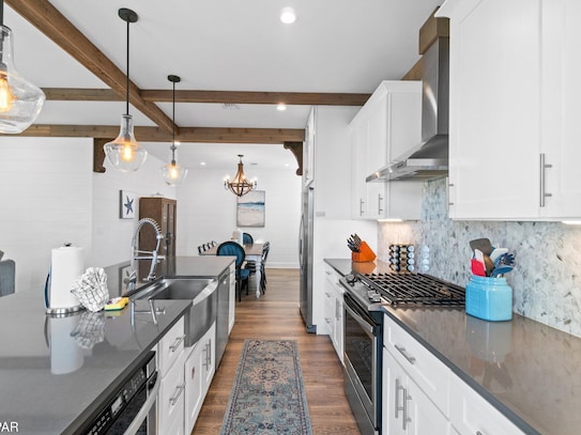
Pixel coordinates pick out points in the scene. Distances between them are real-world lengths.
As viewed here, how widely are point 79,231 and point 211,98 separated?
3.50 meters

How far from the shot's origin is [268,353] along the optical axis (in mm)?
3331

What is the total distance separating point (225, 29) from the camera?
2.55 metres

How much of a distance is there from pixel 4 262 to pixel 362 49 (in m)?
4.50

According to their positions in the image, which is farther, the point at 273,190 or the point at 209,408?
the point at 273,190

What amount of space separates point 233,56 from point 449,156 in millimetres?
2166

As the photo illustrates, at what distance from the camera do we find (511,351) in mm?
1193

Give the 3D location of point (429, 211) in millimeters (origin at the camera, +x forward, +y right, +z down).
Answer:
(2737, 1121, -51)

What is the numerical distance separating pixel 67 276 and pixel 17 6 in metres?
1.93

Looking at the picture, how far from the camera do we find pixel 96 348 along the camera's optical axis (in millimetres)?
1110

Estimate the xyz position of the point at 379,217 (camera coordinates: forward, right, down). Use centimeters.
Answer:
(300, 79, 0)

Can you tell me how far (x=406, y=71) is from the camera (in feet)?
10.8

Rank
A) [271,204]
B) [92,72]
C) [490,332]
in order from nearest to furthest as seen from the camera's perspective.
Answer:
[490,332]
[92,72]
[271,204]

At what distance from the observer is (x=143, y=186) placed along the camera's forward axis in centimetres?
756

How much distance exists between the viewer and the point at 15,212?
5461 millimetres

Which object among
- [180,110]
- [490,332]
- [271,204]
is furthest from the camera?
[271,204]

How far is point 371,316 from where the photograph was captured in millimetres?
1822

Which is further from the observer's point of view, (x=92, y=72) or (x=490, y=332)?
(x=92, y=72)

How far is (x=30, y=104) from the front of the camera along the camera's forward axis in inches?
66.6

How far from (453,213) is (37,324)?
1892 mm

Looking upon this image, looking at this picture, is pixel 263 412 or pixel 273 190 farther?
pixel 273 190

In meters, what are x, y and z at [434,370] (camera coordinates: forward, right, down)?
(1.22, 0.52, 0.55)

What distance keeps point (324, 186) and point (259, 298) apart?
2577 mm
